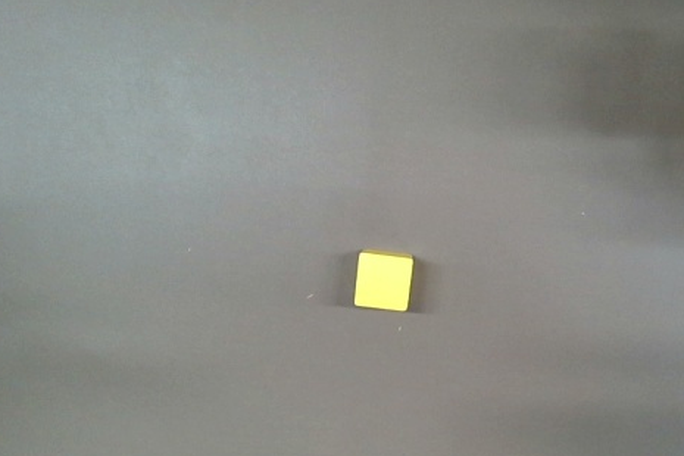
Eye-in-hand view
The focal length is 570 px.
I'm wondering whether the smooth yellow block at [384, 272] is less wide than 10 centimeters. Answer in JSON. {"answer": true}
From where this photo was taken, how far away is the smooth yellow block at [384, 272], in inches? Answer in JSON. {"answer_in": 20.6}
